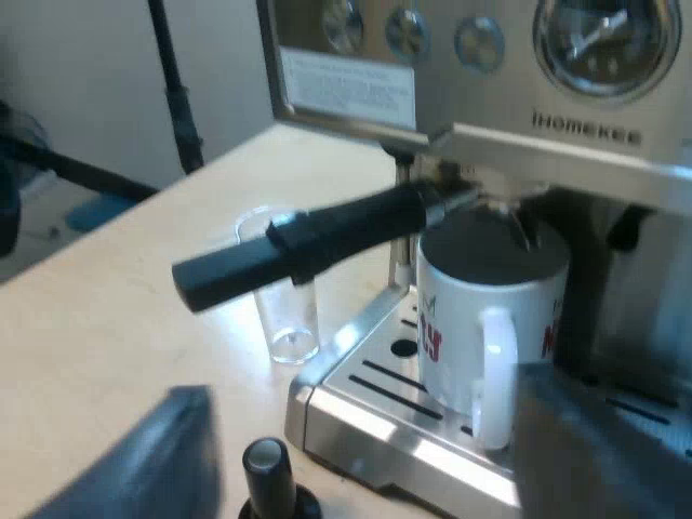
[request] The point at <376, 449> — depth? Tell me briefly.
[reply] 380 millimeters, roughly.
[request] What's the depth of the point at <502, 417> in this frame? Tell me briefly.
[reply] About 319 millimeters.
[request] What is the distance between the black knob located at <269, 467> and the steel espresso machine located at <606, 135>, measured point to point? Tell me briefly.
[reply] Approximately 229 millimeters.
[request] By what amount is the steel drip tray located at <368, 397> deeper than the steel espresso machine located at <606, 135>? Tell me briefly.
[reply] Approximately 163 millimeters.
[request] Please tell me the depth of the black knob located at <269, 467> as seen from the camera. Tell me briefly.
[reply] 345 millimeters from the camera.
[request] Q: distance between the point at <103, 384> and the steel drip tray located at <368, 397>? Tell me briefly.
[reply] Straight line: 222 millimeters.
